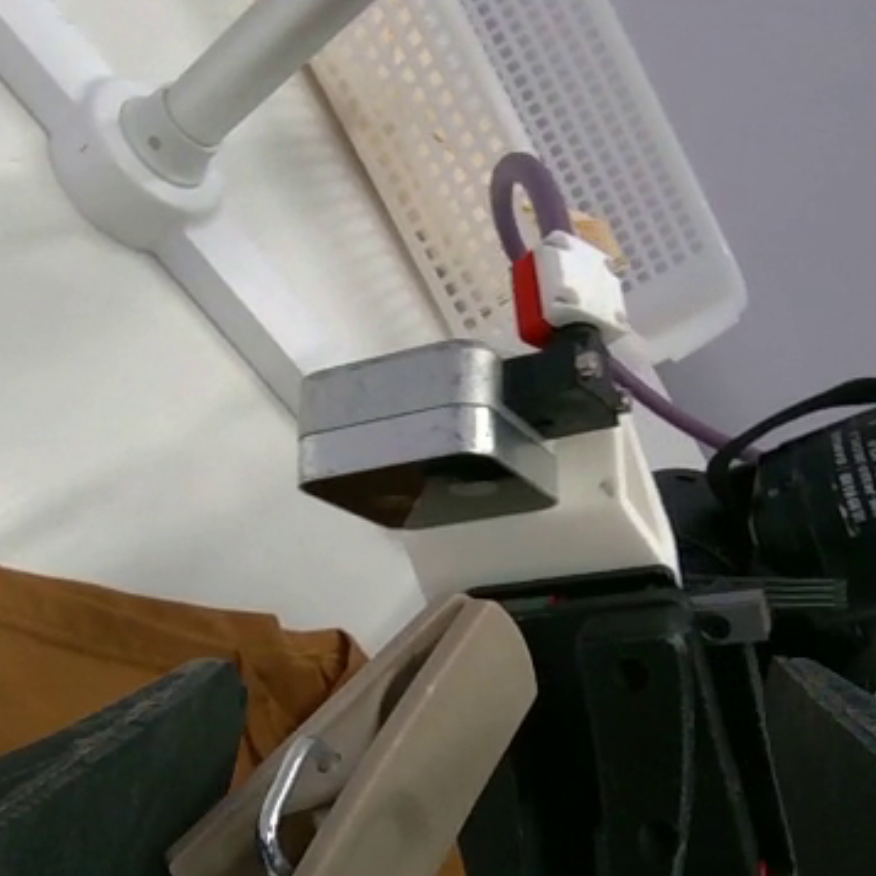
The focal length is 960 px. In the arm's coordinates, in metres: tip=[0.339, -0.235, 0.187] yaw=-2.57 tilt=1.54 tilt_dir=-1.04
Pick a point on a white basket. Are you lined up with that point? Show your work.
White basket: at (479, 62)
Going straight down, the gripper lands at: (501, 672)
Error right in the image ≈ 0.051 m (as if seen from straight overhead; perspective puts the point's pixel left of the landing spot)
Error up in the image ≈ 0.364 m
Image right, in the arm's axes = (cos(yaw), sin(yaw)) = (cos(-2.57), sin(-2.57)) = (-0.841, -0.541)
Image up, in the arm's axes = (-sin(yaw), cos(yaw)) = (0.541, -0.841)
Move = error right × image right + error up × image up = 0.051 × (-0.841, -0.541) + 0.364 × (0.541, -0.841) = (0.154, -0.334) m
New position = tip + move = (0.339, -0.235) + (0.154, -0.334) = (0.493, -0.569) m
Distance to move = √(0.154² + (-0.334)²) = 0.368 m
Lined up (within 0.02 m)? 0.368 ≥ 0.02, so no
